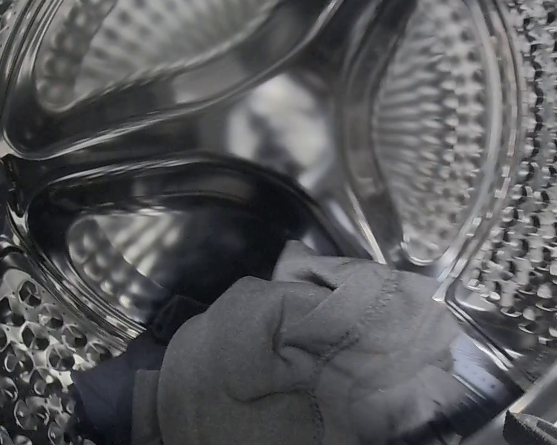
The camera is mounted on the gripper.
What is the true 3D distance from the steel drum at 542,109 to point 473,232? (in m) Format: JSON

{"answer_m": 0.159}

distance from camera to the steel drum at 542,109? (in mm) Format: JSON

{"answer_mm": 200}

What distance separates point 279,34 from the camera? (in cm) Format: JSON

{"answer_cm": 20.0}

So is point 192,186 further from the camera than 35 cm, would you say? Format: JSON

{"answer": false}

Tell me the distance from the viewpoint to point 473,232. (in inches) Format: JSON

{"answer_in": 11.2}

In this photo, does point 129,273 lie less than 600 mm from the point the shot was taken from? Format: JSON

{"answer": true}

